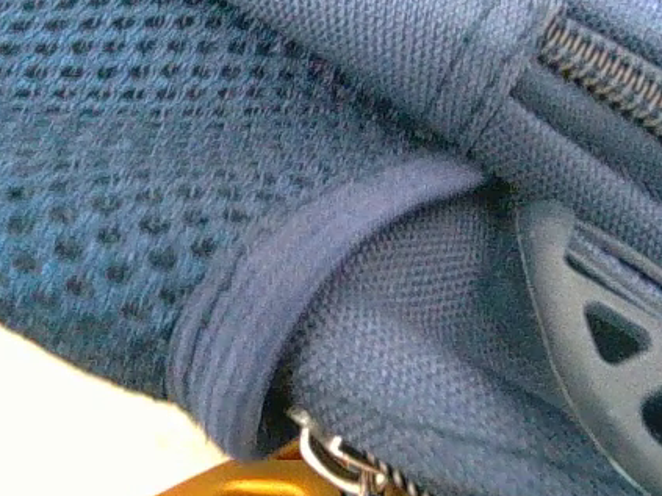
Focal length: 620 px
Pixel (226, 53) sits 0.079 m from the camera.
The distance from pixel (2, 27) to pixel (449, 183) is 0.059 m.
Pixel (451, 127) appears at a camera distance of 0.073 m.
The distance between the camera and pixel (648, 269) comes out to 0.068 m.
